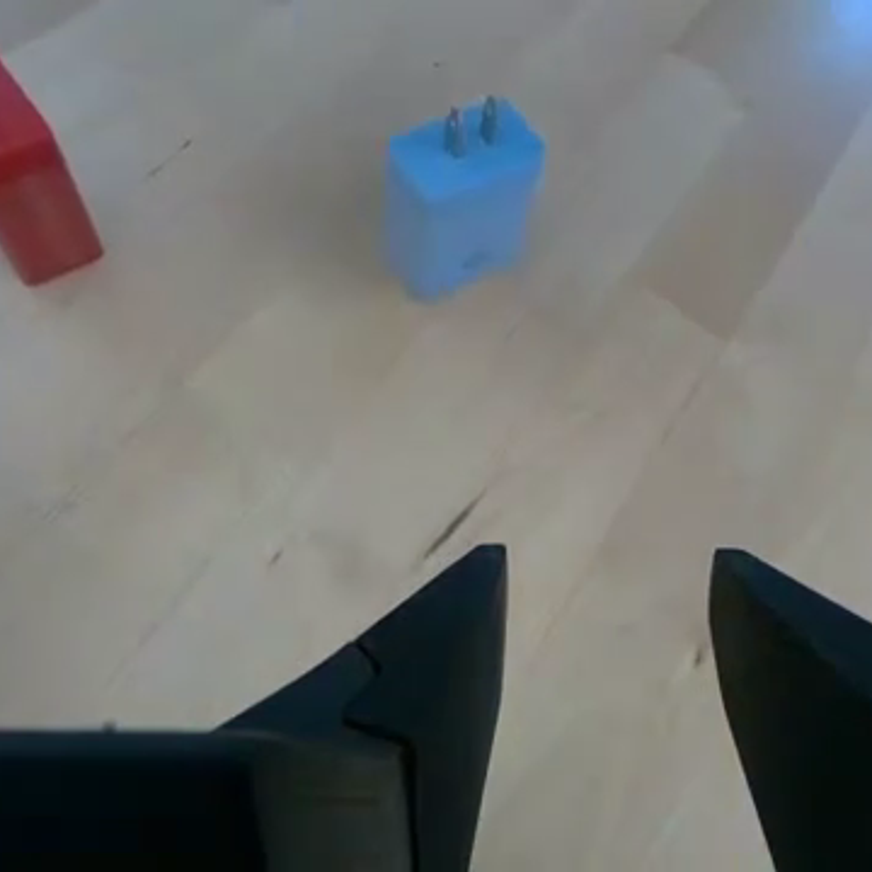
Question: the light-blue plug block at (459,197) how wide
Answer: 5.8 centimeters.

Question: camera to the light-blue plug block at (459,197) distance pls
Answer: 24.0 centimeters.

